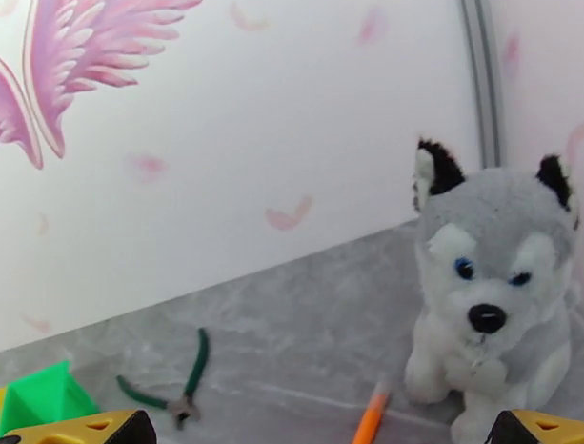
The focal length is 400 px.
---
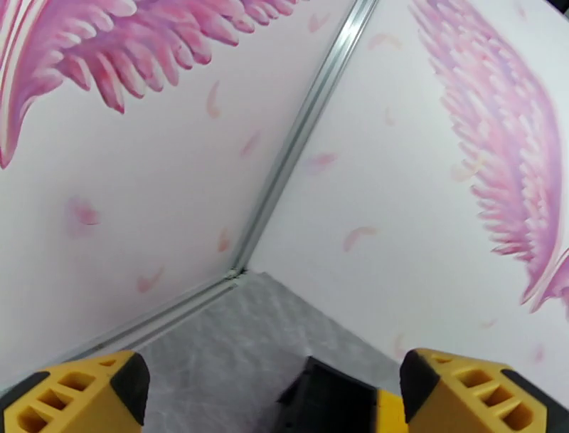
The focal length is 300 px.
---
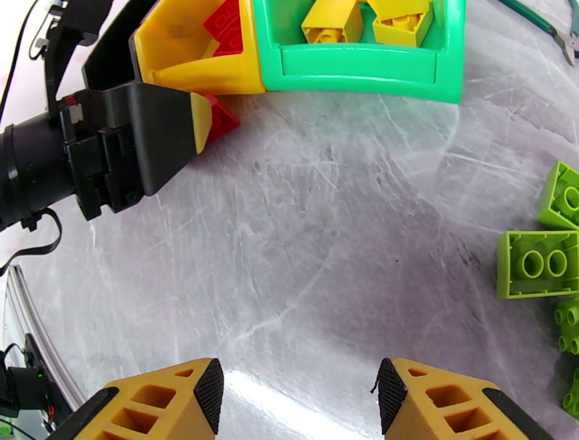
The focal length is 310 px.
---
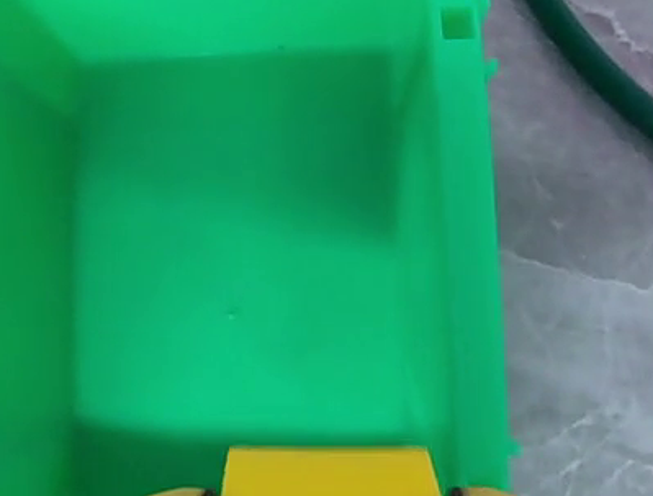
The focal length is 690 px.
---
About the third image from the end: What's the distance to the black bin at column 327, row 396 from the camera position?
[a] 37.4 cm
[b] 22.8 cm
a
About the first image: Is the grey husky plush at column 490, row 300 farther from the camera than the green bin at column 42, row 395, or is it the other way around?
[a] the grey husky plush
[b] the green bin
b
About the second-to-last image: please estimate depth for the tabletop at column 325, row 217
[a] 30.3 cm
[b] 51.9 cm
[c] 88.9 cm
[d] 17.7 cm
d
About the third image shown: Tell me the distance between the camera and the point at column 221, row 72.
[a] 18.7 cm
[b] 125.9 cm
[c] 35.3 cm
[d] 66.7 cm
a
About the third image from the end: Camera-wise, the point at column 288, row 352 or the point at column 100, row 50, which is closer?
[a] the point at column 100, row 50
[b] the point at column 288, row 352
a
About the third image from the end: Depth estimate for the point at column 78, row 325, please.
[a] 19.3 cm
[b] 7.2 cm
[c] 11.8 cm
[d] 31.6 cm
d
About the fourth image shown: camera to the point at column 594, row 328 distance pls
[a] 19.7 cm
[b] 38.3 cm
a
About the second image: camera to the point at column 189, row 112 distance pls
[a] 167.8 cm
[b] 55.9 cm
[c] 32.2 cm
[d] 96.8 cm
c
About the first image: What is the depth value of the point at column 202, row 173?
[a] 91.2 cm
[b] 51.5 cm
b
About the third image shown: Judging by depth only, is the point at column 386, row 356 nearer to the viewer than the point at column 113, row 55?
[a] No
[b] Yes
b
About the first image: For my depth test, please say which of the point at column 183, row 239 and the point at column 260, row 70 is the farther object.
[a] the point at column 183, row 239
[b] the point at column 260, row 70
a
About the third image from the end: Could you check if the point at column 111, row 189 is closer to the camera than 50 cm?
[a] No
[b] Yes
b
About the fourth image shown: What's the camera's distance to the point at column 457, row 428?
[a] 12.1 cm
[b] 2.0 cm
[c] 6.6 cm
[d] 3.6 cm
a
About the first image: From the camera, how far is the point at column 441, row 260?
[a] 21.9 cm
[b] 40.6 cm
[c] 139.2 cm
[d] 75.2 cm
a
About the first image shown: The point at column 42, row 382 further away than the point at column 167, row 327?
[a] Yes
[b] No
b
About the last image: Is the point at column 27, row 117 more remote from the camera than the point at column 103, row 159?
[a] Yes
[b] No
b
